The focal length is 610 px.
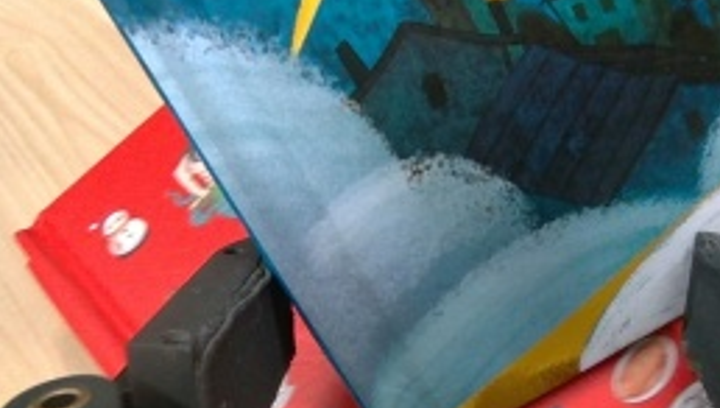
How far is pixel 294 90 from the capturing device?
0.07m

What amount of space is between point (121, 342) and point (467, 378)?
0.239 ft

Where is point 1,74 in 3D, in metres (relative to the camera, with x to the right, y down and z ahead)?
(-0.140, -0.051, 0.260)

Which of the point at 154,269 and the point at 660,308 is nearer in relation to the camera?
the point at 660,308

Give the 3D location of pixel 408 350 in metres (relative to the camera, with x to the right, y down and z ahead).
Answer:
(0.007, 0.021, 0.085)

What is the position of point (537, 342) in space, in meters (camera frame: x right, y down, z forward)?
(0.030, 0.023, 0.098)

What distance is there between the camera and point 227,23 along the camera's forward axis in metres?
0.08

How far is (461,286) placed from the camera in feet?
0.27

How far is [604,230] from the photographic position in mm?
96

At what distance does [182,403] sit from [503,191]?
0.153ft

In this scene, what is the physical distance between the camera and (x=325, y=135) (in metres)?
0.08

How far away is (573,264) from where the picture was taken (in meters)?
0.09

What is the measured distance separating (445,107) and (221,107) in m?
0.03

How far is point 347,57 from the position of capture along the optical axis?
0.07 meters

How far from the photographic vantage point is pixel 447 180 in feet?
0.26

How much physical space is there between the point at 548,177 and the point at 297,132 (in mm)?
34

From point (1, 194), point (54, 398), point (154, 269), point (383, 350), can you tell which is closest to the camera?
point (54, 398)

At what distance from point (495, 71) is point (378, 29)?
2.3cm

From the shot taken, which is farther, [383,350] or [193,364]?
[383,350]

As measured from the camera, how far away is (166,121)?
165 millimetres

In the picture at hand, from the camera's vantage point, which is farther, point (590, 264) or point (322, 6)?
point (590, 264)

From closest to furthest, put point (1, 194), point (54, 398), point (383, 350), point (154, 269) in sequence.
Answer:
point (54, 398)
point (383, 350)
point (154, 269)
point (1, 194)

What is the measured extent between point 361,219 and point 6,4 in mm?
274
